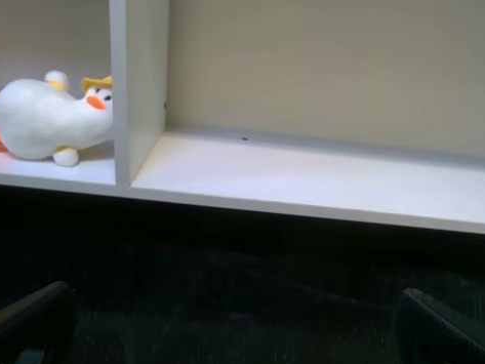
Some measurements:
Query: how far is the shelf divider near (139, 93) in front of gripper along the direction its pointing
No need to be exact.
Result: Ignoring sideways offset, the shelf divider near (139, 93) is ahead of the fingertips along the approach axis by 9 in.
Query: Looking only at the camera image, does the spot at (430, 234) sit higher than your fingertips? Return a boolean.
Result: True.
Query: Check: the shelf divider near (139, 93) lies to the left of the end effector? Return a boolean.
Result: true
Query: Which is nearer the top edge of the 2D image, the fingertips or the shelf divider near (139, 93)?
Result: The shelf divider near (139, 93) is closer to the top edge than the fingertips.
